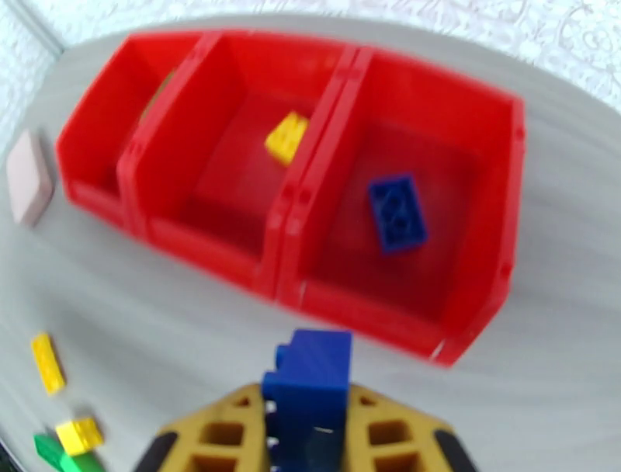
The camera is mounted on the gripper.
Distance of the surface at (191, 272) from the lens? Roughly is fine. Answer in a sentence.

The depth is 248 millimeters.

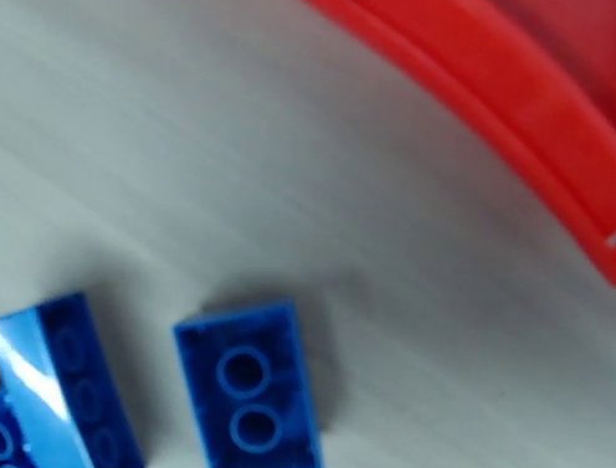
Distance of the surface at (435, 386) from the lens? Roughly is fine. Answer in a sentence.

The depth is 151 millimeters.

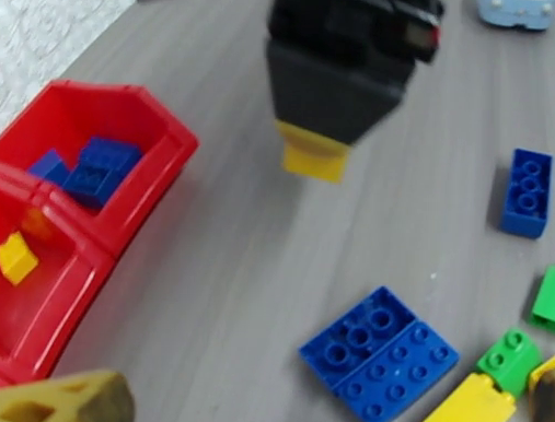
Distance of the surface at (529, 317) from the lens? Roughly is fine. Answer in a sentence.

The depth is 246 millimeters.

